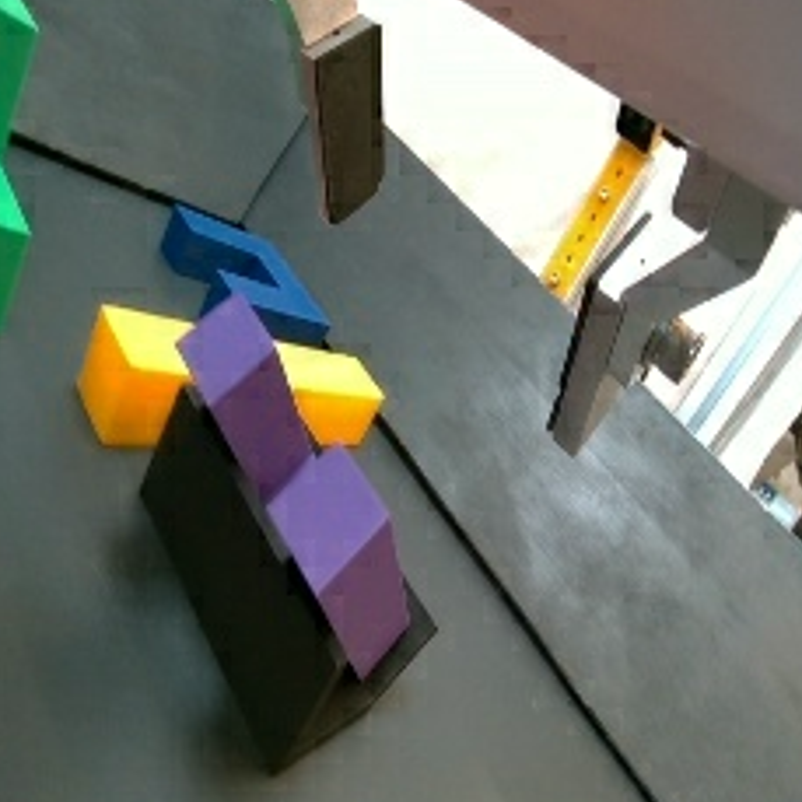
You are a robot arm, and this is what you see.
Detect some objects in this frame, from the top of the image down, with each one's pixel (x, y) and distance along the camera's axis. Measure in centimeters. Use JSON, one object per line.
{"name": "yellow block", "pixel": [579, 246], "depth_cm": 57.2}
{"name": "blue block", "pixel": [208, 250], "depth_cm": 43.2}
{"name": "purple block", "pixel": [236, 369], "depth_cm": 20.6}
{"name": "yellow block", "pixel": [131, 376], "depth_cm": 25.1}
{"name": "purple block", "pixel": [327, 513], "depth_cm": 18.0}
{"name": "black block holder", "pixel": [292, 681], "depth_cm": 20.0}

